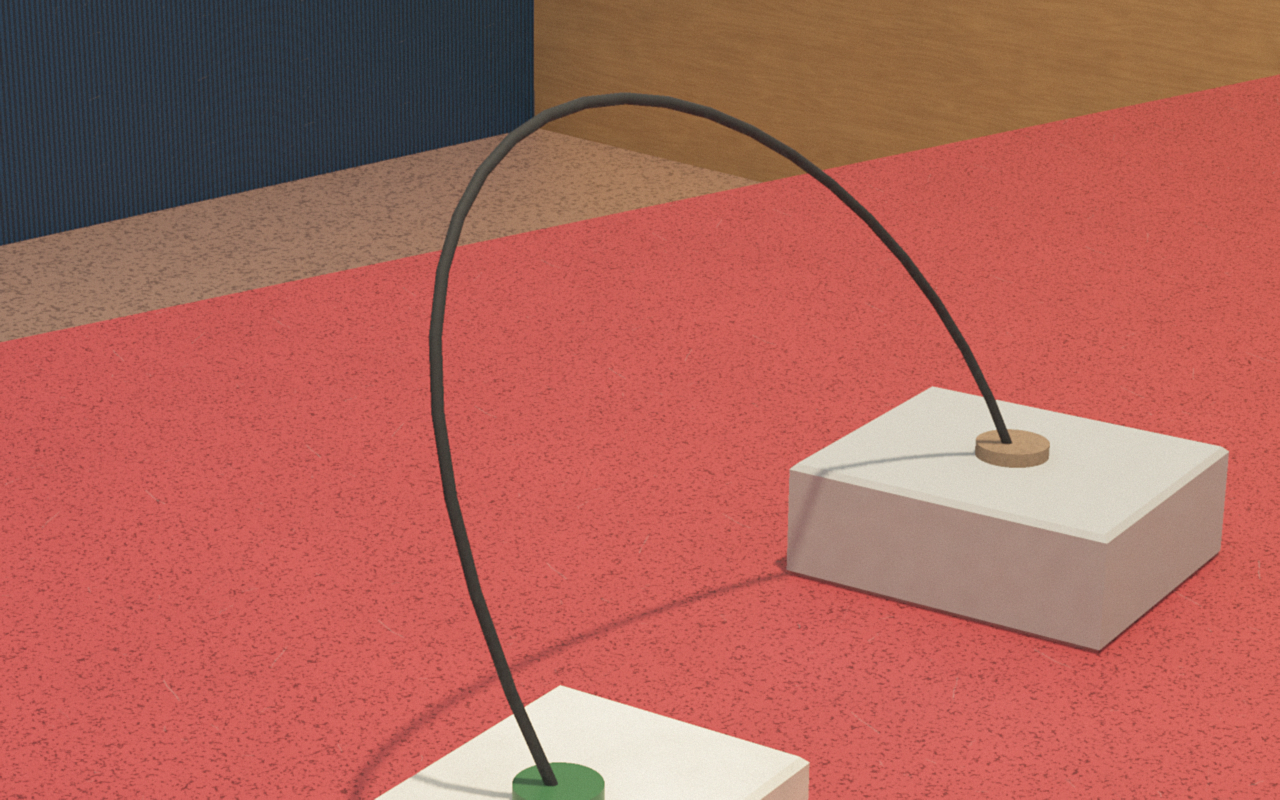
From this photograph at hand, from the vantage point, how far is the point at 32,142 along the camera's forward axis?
3857 millimetres

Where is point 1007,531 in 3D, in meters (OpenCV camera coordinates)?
(0.121, 0.043, 0.871)

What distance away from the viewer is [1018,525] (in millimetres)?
868

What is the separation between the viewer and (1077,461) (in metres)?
0.917

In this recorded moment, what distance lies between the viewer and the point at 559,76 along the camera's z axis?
451.7cm

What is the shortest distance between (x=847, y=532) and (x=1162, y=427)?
0.726 ft

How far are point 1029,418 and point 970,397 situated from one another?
0.029 meters

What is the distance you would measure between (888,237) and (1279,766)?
0.207 metres

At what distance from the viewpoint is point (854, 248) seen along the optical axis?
1.321 m

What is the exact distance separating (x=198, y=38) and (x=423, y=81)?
1.547 ft

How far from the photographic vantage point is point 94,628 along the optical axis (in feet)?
2.883

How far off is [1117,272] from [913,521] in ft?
1.411

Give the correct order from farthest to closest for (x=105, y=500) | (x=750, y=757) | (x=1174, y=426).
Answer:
(x=1174, y=426) > (x=105, y=500) > (x=750, y=757)

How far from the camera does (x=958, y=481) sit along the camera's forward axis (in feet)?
2.945

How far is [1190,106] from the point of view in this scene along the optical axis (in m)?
1.628

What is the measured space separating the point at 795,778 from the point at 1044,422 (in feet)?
0.863

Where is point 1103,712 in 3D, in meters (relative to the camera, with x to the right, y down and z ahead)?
(0.144, 0.097, 0.825)

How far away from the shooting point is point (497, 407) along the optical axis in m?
1.091

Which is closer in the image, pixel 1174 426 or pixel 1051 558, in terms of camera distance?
pixel 1051 558

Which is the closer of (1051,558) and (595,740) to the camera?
(595,740)

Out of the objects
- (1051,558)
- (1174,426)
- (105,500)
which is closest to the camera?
(1051,558)

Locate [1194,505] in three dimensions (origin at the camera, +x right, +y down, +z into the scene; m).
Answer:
(0.191, 0.036, 0.914)

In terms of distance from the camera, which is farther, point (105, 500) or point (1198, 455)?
point (105, 500)
